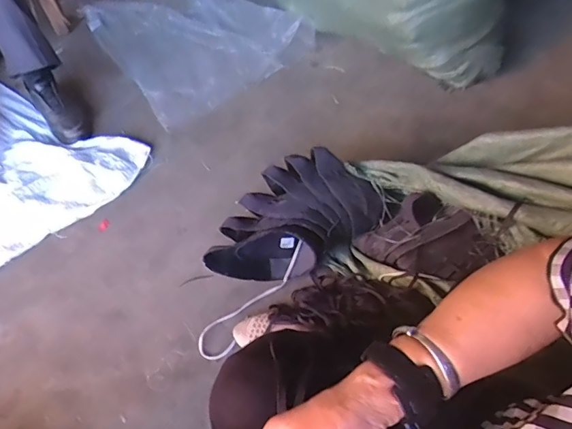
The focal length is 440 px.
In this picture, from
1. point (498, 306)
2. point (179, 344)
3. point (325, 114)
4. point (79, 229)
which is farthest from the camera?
point (325, 114)

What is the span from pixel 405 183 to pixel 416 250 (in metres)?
0.157

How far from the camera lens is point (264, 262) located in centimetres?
98.0

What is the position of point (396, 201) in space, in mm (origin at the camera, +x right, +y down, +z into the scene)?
(243, -29, 967)

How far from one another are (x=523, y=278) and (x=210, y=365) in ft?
2.208

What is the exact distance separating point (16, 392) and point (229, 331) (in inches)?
16.64

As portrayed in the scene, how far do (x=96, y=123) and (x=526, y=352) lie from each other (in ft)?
4.109

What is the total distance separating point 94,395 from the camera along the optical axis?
2.770 feet

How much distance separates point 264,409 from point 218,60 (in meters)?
1.297

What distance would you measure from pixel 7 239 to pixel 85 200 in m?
0.196

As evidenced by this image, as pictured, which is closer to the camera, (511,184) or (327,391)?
(327,391)

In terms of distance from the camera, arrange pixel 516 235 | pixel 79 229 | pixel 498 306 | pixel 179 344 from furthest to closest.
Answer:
pixel 79 229, pixel 179 344, pixel 516 235, pixel 498 306

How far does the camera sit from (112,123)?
4.203ft

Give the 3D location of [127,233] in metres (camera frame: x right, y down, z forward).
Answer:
(-0.400, 0.047, 1.112)

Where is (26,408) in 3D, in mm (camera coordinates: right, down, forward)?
(-493, 369, 836)

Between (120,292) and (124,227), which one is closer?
(120,292)

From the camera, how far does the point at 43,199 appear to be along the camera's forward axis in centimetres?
111.3

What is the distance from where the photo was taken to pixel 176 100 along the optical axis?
1331 millimetres

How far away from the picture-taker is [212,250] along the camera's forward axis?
908mm

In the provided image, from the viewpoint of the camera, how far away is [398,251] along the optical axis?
2.817ft

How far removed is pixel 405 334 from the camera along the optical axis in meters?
0.363

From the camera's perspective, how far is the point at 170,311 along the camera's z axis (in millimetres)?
934

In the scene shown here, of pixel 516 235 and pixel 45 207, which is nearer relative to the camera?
pixel 516 235
